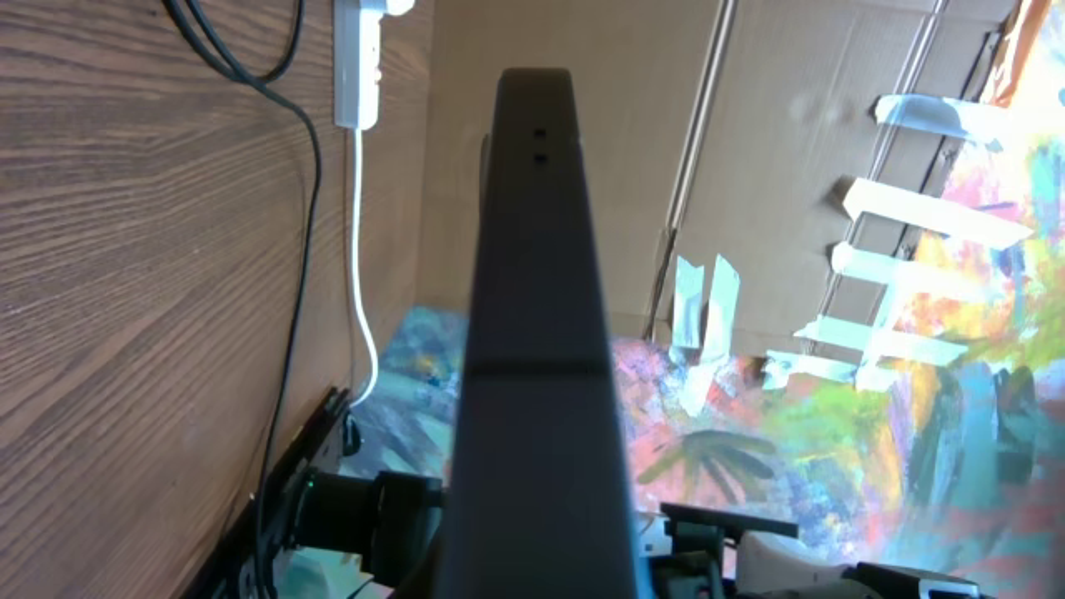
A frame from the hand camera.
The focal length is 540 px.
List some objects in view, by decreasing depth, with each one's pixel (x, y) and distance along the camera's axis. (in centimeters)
light blue tape strip: [779, 366], 101.4 cm
light blue tape strip: [851, 335], 98.8 cm
light blue tape strip: [889, 311], 97.0 cm
light blue tape strip: [726, 283], 95.6 cm
light blue tape strip: [689, 280], 95.5 cm
light blue tape strip: [914, 277], 94.3 cm
light blue tape strip: [864, 195], 89.4 cm
light blue tape strip: [985, 125], 84.7 cm
brown cardboard sheet: [799, 82], 83.2 cm
brown cardboard sheet: [636, 67], 83.1 cm
white power strip: [360, 80], 48.5 cm

